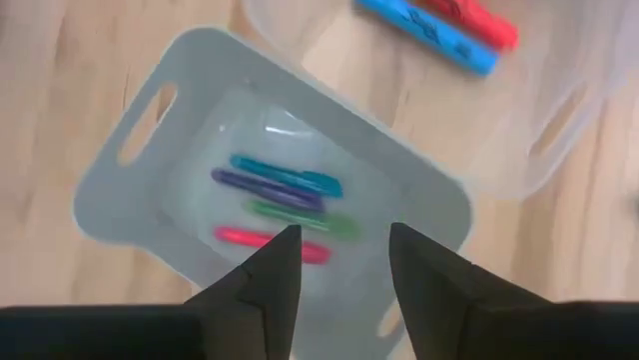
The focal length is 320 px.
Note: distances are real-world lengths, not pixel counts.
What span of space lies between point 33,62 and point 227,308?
1.097ft

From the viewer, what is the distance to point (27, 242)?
0.852ft

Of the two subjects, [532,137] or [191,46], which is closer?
[191,46]

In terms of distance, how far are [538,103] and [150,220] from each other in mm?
302

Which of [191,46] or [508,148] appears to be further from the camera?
[508,148]

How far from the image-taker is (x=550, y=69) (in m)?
0.250

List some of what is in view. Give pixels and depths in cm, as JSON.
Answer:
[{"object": "white bin", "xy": [424, 195], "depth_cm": 23.0}]

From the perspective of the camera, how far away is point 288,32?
0.256 metres

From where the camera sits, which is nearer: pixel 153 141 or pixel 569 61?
pixel 153 141

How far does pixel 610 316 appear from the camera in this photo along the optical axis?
0.036 m

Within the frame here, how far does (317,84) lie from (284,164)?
0.068 m

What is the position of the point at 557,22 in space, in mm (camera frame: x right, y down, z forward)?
(189, -125, 250)

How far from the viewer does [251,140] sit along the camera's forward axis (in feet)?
0.833

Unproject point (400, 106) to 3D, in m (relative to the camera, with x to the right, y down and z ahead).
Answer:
(0.066, -0.059, 0.252)

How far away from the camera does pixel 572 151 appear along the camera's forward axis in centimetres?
24.9

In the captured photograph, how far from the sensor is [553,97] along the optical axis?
0.818 ft

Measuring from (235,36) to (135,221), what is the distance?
12.7cm

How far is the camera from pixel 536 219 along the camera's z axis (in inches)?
9.78
